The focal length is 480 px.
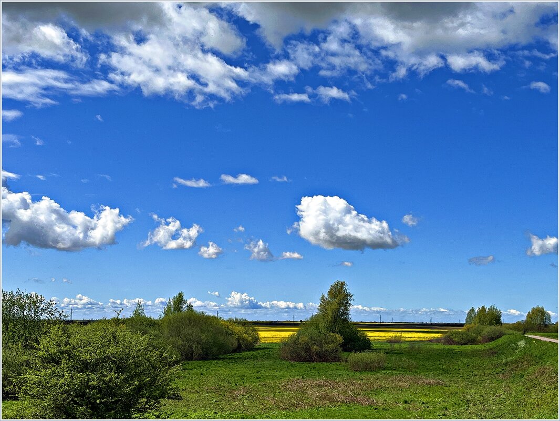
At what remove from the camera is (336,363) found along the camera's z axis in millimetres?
51281

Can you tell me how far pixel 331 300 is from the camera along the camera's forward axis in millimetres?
63250

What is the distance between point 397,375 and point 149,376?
26.3 meters

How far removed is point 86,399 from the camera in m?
17.2

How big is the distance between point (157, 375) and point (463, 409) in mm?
15765

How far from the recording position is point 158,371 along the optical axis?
1878 cm

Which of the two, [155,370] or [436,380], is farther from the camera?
[436,380]

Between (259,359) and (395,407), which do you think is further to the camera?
(259,359)

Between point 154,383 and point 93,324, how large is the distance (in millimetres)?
22457

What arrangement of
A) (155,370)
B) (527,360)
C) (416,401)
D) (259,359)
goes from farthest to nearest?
1. (259,359)
2. (527,360)
3. (416,401)
4. (155,370)

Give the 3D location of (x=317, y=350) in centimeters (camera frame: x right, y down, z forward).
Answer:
(427, 1617, 5484)

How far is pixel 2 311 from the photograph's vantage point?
3581 centimetres

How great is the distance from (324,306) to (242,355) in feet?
41.5

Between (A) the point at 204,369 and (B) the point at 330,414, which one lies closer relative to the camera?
(B) the point at 330,414

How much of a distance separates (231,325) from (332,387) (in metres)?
43.3

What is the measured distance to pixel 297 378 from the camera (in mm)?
36750

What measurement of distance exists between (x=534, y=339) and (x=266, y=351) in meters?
34.5

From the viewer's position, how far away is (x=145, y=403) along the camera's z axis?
18.1 metres

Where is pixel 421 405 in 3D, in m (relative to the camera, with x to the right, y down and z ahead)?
(7.71, 10.62, 25.92)

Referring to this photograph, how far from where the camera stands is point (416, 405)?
25812mm

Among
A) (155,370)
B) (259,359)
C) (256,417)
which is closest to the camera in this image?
(155,370)

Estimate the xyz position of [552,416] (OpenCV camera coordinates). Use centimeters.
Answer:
(1217, 916, 2122)

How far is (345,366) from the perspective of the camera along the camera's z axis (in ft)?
156
